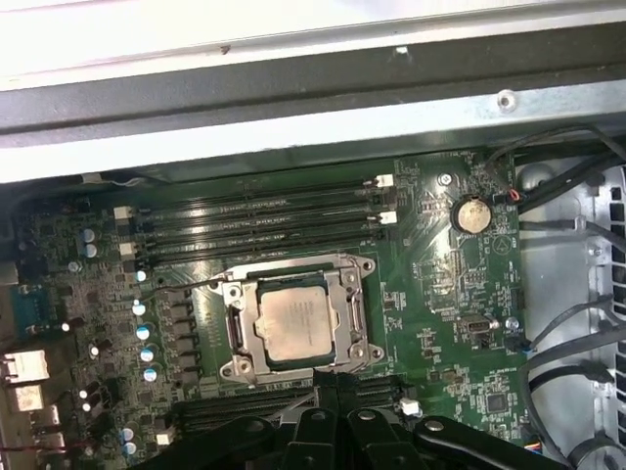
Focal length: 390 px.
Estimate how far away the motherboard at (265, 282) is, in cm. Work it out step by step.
Physical size ≈ 15.2 cm
Opposite edges: (259, 175), (274, 418)
Apparent size = √((274 - 259)² + (418 - 175)²) = 243 px
Depth = focal length · physical size / apparent size = 390 · 15.2 / 243 = 24.4 cm
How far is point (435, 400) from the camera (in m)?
0.251
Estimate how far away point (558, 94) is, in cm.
8.5
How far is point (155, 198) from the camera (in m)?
0.233
